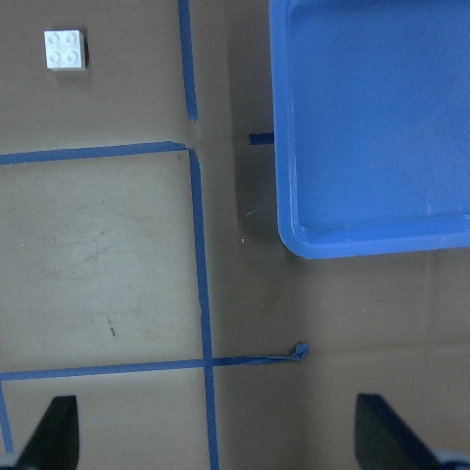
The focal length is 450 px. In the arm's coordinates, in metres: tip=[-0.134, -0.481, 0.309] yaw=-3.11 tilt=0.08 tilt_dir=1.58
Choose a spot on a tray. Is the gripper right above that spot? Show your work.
Tray: pixel (387, 117)
Where the gripper would land: (197, 233)
Gap right in the image ≈ 0.187 m
Gap up in the image ≈ 0.112 m
Image right, in the arm's axes = (cos(yaw), sin(yaw)) = (cos(-3.11), sin(-3.11)) = (-1.000, -0.032)
Image up, in the arm's axes = (-sin(yaw), cos(yaw)) = (0.032, -1.000)
Move = gap right × image right + gap up × image up = 0.187 × (-1.000, -0.032) + 0.112 × (0.032, -1.000) = (-0.183, -0.118) m
Target = tip + move = (-0.134, -0.481) + (-0.183, -0.118) = (-0.317, -0.599) m
Length of the move = √((-0.183)² + (-0.118)²) = 0.218 m
Lined up (within 0.02 m)? 0.218 ≥ 0.02, so no
